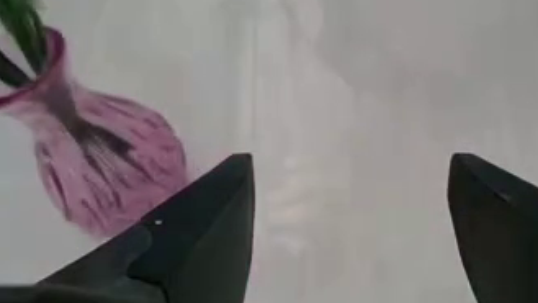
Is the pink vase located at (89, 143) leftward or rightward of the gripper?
left
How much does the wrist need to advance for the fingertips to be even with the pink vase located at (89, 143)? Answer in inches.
3.6
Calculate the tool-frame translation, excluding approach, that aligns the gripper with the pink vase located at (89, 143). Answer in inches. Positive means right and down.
[-3.7, 1.4]
